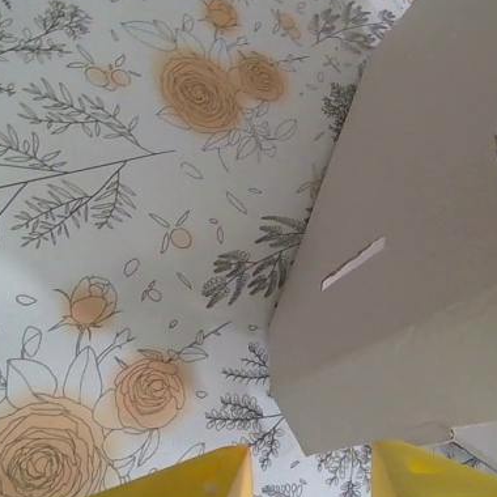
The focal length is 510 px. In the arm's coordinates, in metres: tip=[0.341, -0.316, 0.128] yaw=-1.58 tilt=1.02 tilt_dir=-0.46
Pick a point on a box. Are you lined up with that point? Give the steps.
Box: pixel (430, 268)
Where the gripper would land if lowered straight down: (132, 487)
Gap right in the image ≈ 0.035 m
Gap up in the image ≈ 0.048 m
Image right, in the arm's axes = (cos(yaw), sin(yaw)) = (cos(-1.58), sin(-1.58)) = (-0.009, -1.000)
Image up, in the arm's axes = (-sin(yaw), cos(yaw)) = (1.000, -0.009)
Move = gap right × image right + gap up × image up = 0.035 × (-0.009, -1.000) + 0.048 × (1.000, -0.009) = (0.048, -0.035) m
New position = tip + move = (0.341, -0.316) + (0.048, -0.035) = (0.389, -0.351) m
Length of the move = √(0.048² + (-0.035)²) = 0.059 m
Lined up (within 0.02 m)? 0.059 ≥ 0.02, so no
